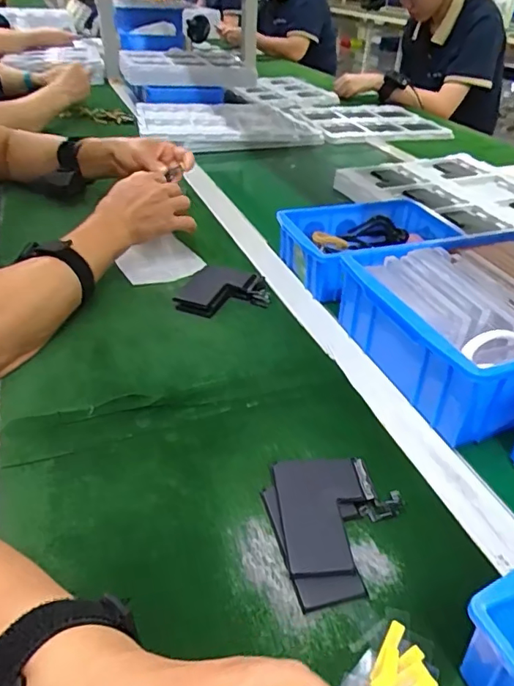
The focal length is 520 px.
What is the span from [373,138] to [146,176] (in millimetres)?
779

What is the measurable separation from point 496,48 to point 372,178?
0.919 metres

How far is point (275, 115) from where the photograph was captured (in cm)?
132.0

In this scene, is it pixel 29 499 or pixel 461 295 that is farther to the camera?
pixel 461 295

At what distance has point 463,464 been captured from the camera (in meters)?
0.402

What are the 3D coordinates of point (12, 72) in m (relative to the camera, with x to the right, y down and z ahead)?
(-0.666, -0.736, 1.413)

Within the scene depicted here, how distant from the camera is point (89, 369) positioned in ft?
1.555

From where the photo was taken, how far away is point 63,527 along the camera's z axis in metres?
0.342

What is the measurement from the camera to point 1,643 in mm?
197

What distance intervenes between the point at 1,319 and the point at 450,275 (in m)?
0.406

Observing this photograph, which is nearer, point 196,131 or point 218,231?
point 218,231

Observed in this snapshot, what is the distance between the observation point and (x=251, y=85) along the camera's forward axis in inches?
58.89

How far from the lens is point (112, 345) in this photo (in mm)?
507

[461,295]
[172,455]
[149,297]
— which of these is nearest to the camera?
[172,455]

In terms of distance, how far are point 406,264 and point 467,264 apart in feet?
0.193

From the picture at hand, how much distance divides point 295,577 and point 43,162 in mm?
778

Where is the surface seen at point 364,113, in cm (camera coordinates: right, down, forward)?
(29.7, -62.8, 142.4)

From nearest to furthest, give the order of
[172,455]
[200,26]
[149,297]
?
1. [172,455]
2. [149,297]
3. [200,26]

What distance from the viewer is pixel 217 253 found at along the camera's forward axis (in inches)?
27.26

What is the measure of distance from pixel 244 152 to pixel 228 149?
35 millimetres

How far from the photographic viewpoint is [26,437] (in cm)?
40.4

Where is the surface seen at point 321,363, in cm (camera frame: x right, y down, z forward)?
(6.1, 2.0, 49.3)

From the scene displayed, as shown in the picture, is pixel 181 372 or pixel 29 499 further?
pixel 181 372
